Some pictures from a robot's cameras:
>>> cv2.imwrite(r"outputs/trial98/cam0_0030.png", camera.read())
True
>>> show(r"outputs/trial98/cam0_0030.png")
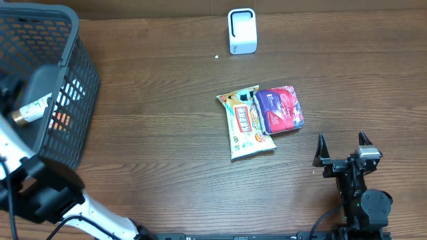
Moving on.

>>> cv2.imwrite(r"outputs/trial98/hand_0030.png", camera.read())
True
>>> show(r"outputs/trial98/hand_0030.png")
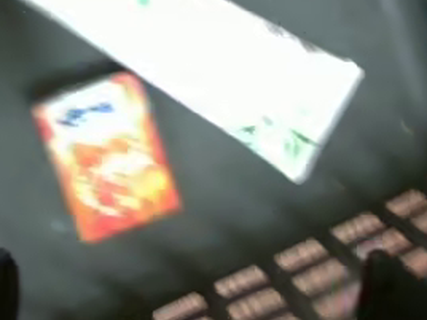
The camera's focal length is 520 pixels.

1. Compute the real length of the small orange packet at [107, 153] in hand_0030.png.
I'd guess 7.8 cm.
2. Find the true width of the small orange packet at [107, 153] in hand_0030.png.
Something like 5.3 cm.
